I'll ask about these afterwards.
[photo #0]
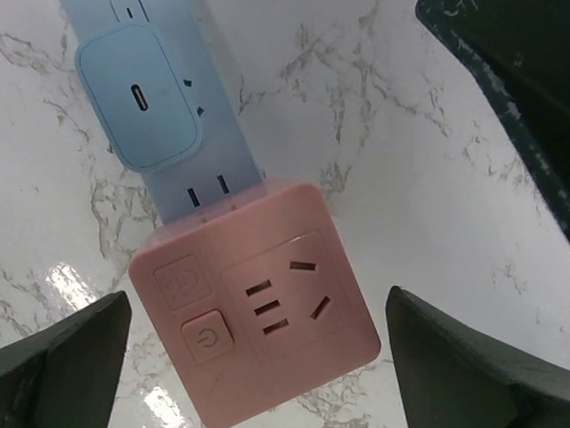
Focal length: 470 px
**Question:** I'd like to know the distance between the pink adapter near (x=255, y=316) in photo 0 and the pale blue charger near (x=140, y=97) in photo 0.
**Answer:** about 2.9 in

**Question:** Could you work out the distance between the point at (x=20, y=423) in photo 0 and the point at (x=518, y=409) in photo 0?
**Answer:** about 3.3 in

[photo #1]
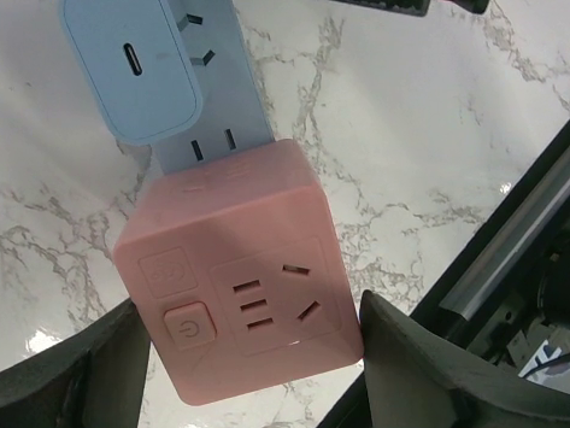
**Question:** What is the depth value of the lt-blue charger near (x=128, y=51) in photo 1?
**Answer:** about 4.9 in

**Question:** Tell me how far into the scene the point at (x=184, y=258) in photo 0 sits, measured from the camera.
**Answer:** about 5.1 in

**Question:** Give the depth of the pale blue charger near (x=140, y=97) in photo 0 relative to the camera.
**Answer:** about 5.5 in

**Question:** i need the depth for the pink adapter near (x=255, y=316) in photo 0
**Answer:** about 5.3 in

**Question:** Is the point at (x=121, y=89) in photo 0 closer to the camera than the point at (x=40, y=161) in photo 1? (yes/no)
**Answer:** yes

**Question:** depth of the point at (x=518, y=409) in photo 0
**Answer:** about 2.9 in

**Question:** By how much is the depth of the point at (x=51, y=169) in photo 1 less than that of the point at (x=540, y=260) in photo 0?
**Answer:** 2.7 in

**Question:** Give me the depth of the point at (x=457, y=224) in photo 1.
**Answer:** about 11.7 in

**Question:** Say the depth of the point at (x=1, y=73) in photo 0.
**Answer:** about 7.7 in

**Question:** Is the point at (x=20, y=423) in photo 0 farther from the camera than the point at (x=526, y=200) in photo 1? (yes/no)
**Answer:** no

